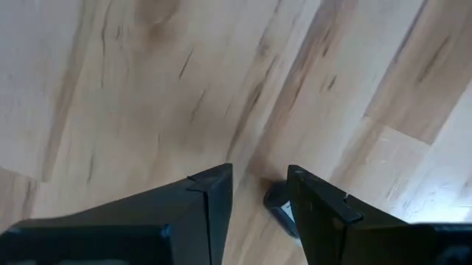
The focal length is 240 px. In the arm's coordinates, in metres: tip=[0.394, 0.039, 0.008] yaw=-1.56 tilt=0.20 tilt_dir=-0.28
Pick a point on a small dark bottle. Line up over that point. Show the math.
Small dark bottle: pixel (279, 202)
Where the gripper would land: (259, 164)
Gap right in the picture ~ 0.010 m
Gap up in the picture ~ -0.020 m
Picture right, in the arm's axes = (cos(yaw), sin(yaw)) = (cos(-1.56), sin(-1.56)) = (0.011, -1.000)
Picture up, in the arm's axes = (-sin(yaw), cos(yaw)) = (1.000, 0.011)
Move = gap right * picture right + gap up * picture up = 0.010 * (0.011, -1.000) + (-0.020) * (1.000, 0.011) = (-0.020, -0.010) m
New position = tip + move = (0.394, 0.039) + (-0.020, -0.010) = (0.374, 0.029) m
Length of the move = sqrt((-0.020)**2 + (-0.010)**2) = 0.022 m
Lined up to begin with (within 0.02 m)? 0.022 >= 0.02, so no
